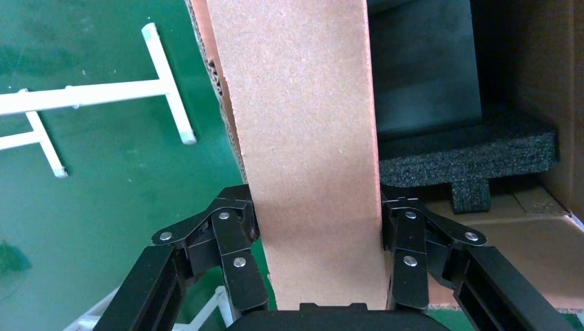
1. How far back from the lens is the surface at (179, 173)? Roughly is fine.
About 1.20 m.
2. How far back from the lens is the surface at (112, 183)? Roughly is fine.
About 1.34 m.
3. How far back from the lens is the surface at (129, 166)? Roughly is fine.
About 1.27 m.
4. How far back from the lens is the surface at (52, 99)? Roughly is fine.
About 0.73 m.
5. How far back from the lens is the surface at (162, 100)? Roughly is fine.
About 1.09 m.
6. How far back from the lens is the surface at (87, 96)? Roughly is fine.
About 0.80 m.
